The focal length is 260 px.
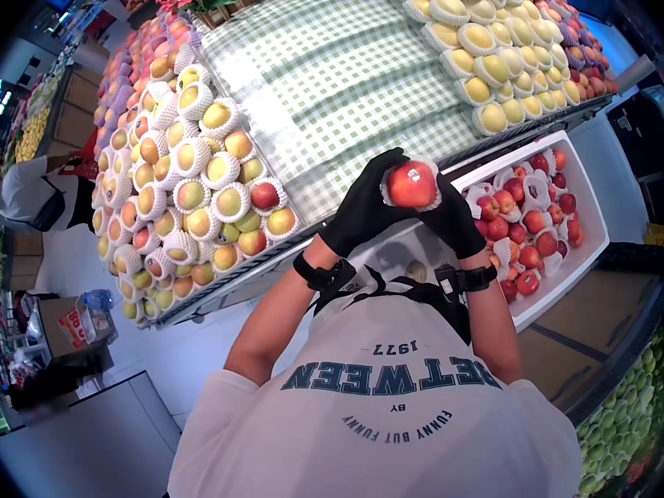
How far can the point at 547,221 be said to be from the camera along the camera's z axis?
0.64m

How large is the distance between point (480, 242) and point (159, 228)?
0.70 meters

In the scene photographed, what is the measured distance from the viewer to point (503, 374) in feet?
0.99

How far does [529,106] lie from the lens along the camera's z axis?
1.602ft

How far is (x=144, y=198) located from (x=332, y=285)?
0.48 meters

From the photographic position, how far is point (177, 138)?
0.46 meters

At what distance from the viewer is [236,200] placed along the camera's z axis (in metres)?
0.51

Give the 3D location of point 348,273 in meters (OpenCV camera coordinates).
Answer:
(0.027, 0.042, 0.429)

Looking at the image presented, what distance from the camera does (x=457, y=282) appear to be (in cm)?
39.4

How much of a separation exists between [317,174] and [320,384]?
19.62 inches

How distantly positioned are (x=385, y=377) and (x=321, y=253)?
19.4 centimetres

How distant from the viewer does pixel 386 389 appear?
0.23m

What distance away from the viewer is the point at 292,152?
589 millimetres

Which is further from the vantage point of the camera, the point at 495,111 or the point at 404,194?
the point at 495,111

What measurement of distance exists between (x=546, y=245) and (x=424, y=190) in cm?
61.9

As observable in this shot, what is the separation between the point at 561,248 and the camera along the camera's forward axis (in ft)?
2.12

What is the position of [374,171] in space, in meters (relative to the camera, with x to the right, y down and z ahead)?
(0.057, -0.106, 0.338)

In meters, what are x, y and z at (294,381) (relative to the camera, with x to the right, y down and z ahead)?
(-0.042, 0.144, 0.253)

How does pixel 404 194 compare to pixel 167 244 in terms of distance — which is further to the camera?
pixel 167 244

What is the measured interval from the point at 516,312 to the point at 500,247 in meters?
0.21
